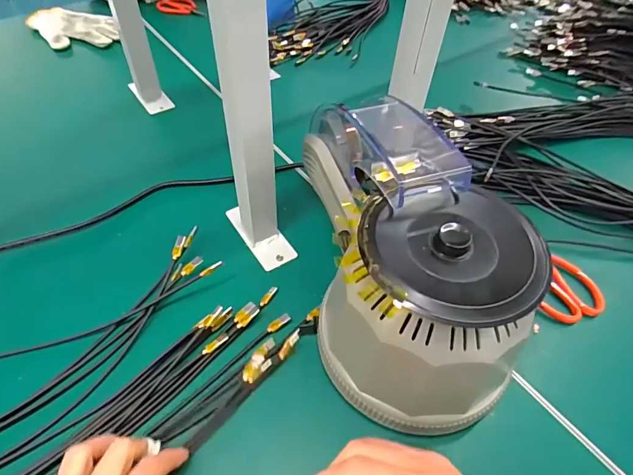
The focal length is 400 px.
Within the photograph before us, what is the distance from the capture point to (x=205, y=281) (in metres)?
0.395

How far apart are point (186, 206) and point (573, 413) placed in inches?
26.22

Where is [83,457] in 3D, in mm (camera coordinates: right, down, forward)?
(-151, 143, 254)

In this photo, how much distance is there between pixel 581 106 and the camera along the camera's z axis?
587mm

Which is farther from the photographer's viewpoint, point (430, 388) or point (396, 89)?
point (396, 89)

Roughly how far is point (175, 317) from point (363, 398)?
0.613 feet

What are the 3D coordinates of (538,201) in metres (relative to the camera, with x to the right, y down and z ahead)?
(0.255, -0.042, 0.466)

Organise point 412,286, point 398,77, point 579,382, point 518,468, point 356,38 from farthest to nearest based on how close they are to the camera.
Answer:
point 356,38, point 579,382, point 398,77, point 518,468, point 412,286

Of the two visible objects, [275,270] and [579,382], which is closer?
[275,270]

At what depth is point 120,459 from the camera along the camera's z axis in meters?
0.254

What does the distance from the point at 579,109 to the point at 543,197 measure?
0.221m

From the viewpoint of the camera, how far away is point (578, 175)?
0.505m

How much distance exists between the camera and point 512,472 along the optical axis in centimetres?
33.7

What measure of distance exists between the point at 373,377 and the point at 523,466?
6.17 inches

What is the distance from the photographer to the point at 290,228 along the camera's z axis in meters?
0.449

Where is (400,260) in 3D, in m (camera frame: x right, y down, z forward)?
(0.052, 0.014, 0.249)

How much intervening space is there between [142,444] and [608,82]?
85.9 cm

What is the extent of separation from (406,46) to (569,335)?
531 mm

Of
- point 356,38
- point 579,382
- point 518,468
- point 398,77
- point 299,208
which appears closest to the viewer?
point 518,468

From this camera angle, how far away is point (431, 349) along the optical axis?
0.246m

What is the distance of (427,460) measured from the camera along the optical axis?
21.5 cm

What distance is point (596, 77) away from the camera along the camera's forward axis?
2.300 ft

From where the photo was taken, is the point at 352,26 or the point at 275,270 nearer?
the point at 275,270
